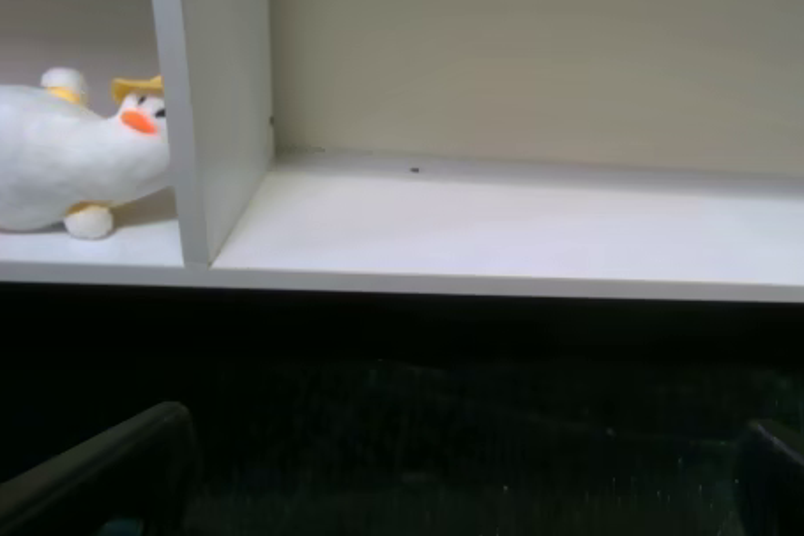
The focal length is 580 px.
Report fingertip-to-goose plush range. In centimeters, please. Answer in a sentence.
It measures 29.3cm.

